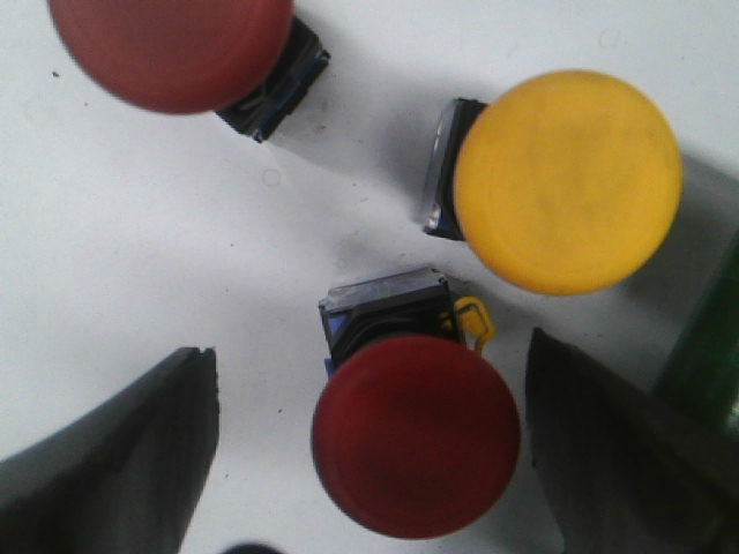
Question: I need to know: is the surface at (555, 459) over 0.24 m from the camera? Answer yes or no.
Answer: no

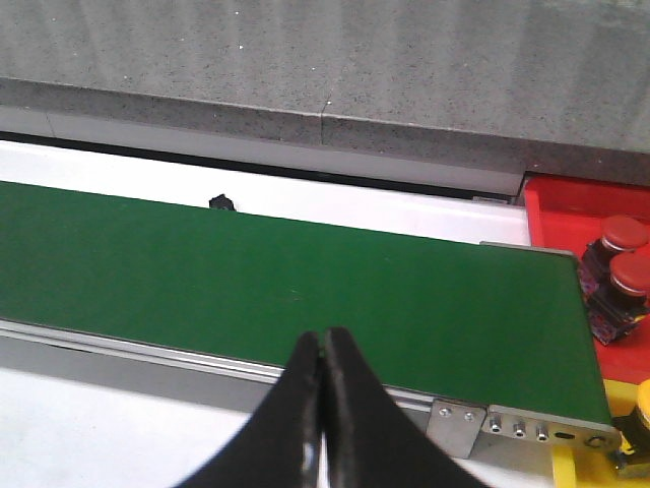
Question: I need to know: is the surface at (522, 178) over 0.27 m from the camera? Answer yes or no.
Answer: yes

